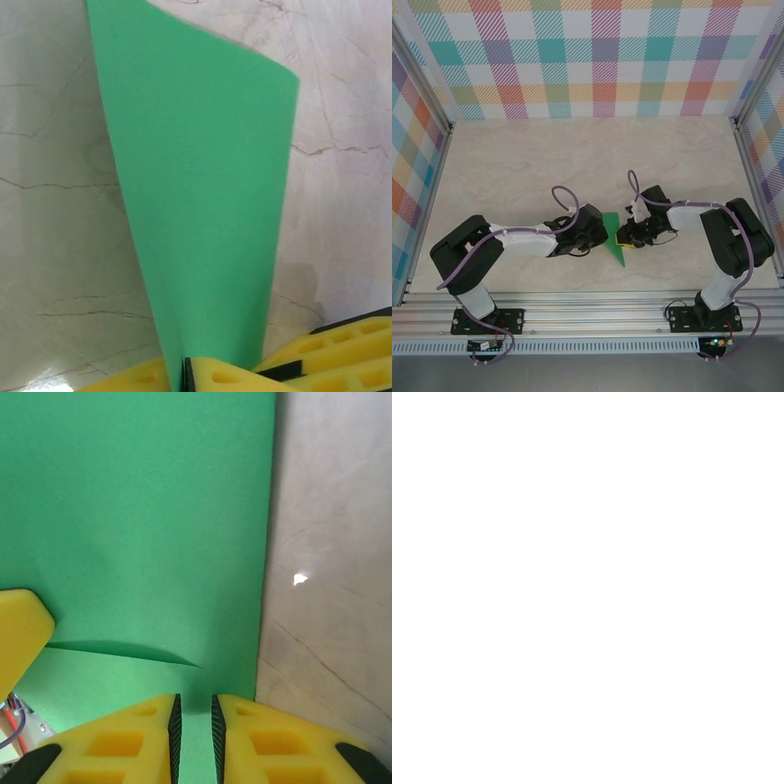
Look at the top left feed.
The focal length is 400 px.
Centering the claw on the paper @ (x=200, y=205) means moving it five millimetres to the right and twenty-six millimetres up.
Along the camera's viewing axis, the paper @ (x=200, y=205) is one hundred twenty millimetres out.
